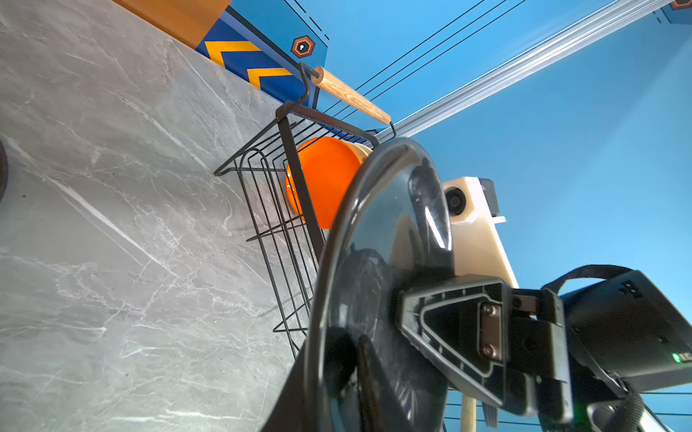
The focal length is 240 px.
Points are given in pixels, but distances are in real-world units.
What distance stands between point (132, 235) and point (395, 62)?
0.577 m

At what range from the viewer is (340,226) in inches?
2.92

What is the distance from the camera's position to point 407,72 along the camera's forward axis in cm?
59.7

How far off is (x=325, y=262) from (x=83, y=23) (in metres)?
0.397

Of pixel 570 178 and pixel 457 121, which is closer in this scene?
pixel 570 178

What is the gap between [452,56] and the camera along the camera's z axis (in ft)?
1.908

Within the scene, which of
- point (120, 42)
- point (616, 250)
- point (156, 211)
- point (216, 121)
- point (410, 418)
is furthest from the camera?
point (616, 250)

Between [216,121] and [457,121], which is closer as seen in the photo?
[216,121]

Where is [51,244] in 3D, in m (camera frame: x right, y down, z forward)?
(-0.235, 0.025, 0.199)

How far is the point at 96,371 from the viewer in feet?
0.650

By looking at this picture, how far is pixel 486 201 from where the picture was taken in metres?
0.185

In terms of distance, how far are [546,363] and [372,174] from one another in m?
0.145

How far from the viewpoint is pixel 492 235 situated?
7.00 inches

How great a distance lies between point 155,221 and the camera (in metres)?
0.266

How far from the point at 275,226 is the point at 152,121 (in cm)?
19.8

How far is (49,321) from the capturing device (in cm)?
18.6

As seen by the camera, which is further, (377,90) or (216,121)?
(377,90)

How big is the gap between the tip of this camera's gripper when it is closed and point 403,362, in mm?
52

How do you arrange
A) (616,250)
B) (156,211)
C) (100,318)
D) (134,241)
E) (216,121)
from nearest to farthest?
1. (100,318)
2. (134,241)
3. (156,211)
4. (216,121)
5. (616,250)

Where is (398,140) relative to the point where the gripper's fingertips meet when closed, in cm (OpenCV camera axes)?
(2.7, -7.9, 1.0)

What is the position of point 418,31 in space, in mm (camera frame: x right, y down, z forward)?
(166, -344, 492)

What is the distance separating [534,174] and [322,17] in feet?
2.061

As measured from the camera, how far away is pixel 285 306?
14.95 inches

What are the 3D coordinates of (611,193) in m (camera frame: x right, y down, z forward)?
(0.636, -0.040, 0.562)

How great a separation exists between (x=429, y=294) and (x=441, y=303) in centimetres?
1.0

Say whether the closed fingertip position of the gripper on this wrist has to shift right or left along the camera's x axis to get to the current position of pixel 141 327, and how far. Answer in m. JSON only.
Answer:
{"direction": "left", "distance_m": 0.185}

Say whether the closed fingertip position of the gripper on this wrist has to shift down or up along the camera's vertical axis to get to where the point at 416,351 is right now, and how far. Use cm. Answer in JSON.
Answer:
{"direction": "down", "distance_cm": 2.1}
